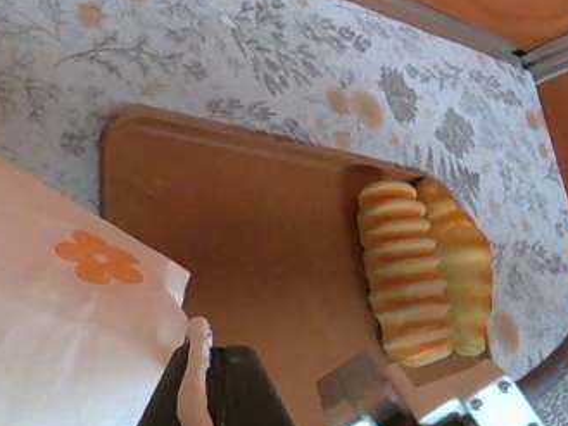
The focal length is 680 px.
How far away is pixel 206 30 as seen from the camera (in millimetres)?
525

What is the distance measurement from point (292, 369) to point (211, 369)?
16.18 inches

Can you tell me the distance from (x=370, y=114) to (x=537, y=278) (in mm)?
270

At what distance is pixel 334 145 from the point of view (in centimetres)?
59.1

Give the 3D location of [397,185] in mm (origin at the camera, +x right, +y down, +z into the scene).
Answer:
(92, -24, 571)

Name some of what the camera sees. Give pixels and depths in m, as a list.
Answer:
- brown tray [216,233]: 0.471 m

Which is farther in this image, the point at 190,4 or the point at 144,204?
the point at 190,4

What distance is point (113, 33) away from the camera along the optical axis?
0.460 meters

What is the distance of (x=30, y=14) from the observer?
1.371 feet

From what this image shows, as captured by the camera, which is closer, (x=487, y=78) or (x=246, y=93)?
(x=246, y=93)

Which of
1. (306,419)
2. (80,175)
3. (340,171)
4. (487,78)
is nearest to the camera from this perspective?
(80,175)

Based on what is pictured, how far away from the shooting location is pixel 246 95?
535 millimetres

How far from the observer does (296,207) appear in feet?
1.746

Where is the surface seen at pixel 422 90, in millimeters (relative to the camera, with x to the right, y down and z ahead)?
(142, -128, 713)

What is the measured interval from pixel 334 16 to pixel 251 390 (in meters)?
0.610

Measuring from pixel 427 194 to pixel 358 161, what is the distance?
7.3 centimetres

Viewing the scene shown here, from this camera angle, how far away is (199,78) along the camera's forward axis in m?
0.506

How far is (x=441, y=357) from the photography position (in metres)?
0.555
